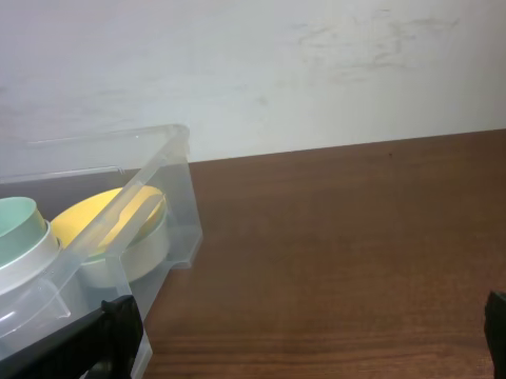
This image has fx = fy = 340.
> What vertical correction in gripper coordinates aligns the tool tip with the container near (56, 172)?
Down by 8.0cm
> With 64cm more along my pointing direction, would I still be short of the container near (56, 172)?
No
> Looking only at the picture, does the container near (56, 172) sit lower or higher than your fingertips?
Higher
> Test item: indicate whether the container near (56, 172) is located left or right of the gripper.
Left
